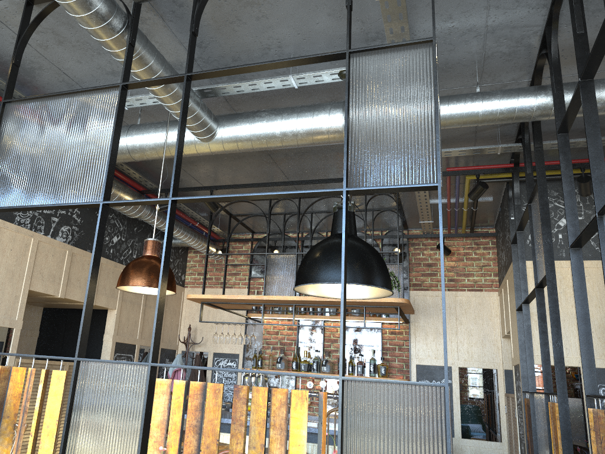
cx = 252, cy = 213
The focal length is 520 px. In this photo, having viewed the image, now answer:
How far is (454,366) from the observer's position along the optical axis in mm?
6048

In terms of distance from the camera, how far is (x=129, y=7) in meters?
2.92

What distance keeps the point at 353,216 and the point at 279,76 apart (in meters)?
1.03

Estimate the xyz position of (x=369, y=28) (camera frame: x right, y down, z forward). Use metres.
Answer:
(0.66, -1.05, 2.95)

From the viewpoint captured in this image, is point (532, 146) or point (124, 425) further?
point (532, 146)

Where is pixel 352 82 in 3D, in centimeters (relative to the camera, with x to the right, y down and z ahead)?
(39, -52, 206)

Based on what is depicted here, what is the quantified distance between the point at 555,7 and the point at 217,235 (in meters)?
5.25

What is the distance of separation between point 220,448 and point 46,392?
1.72m

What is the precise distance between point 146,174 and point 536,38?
12.3 feet

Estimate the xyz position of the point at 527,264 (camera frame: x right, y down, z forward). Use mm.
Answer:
(2415, 447, 4573)

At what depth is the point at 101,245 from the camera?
89.4 inches

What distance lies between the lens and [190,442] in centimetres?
185

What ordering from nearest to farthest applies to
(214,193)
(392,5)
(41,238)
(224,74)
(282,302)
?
1. (224,74)
2. (392,5)
3. (41,238)
4. (282,302)
5. (214,193)

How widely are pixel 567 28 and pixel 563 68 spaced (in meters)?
0.42

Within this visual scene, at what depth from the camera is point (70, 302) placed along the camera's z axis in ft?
18.2

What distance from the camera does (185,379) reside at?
281 inches

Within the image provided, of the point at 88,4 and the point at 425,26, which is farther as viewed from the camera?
the point at 425,26

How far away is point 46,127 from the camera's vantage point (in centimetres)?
257

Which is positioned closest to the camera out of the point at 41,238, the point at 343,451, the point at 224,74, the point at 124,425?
the point at 343,451

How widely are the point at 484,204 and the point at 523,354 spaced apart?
1.81m

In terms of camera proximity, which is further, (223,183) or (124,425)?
(223,183)

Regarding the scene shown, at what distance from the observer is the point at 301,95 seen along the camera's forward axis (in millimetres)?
3703

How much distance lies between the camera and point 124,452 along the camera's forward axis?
1923 millimetres
